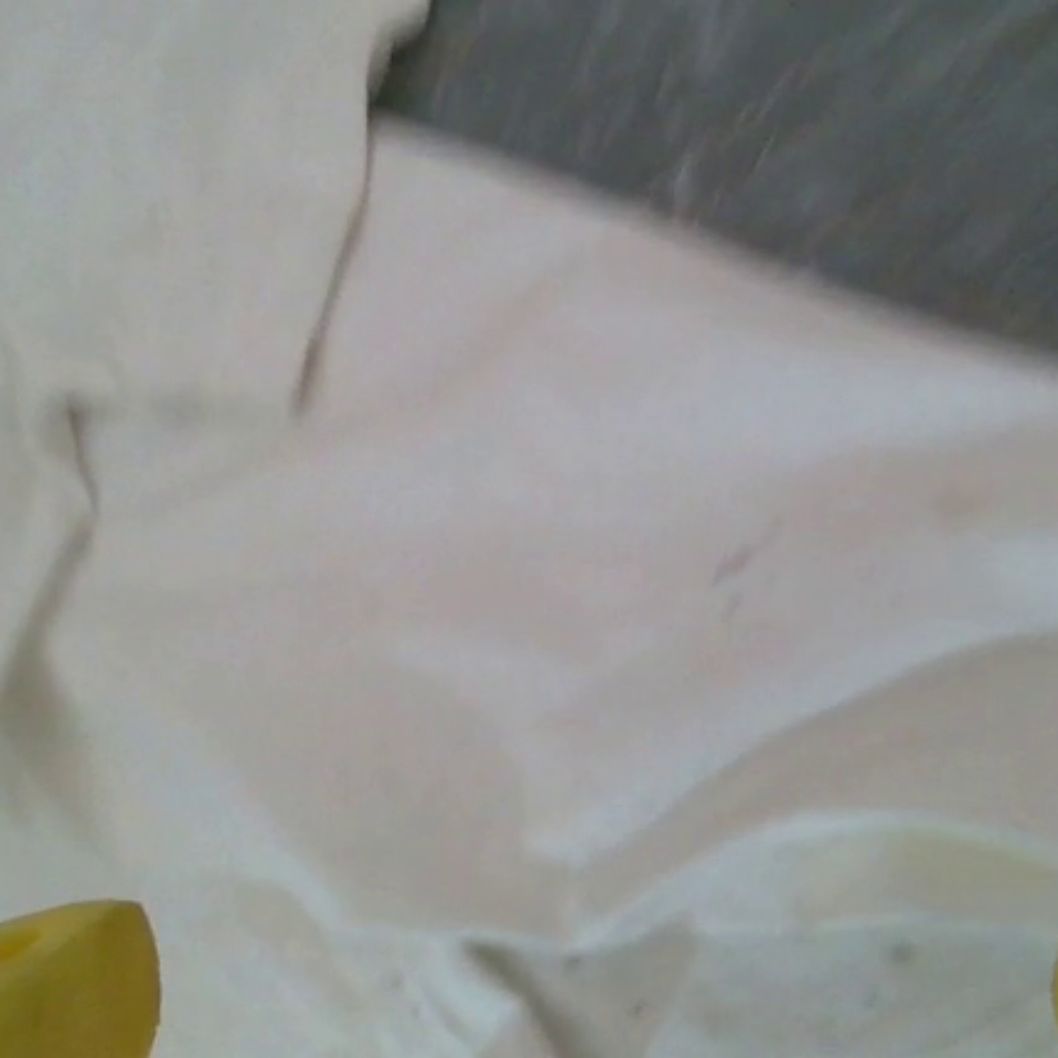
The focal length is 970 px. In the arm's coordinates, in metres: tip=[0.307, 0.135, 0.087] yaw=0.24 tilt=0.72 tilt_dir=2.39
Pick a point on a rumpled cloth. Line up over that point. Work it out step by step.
Rumpled cloth: pixel (616, 640)
Going straight down, the gripper lands at: (792, 849)
Gap right in the image ≈ -0.031 m
Gap up in the image ≈ 0.034 m
Image right, in the arm's axes = (cos(yaw), sin(yaw)) = (cos(0.24), sin(0.24)) = (0.971, 0.238)
Image up, in the arm's axes = (-sin(yaw), cos(yaw)) = (-0.238, 0.971)
Move = gap right × image right + gap up × image up = -0.031 × (0.971, 0.238) + 0.034 × (-0.238, 0.971) = (-0.038, 0.026) m
Goal = tip + move = (0.307, 0.135) + (-0.038, 0.026) = (0.269, 0.161) m
Distance to move = √((-0.038)² + 0.026²) = 0.046 m
Lined up before the move (within 0.02 m)? 0.046 ≥ 0.02, so no
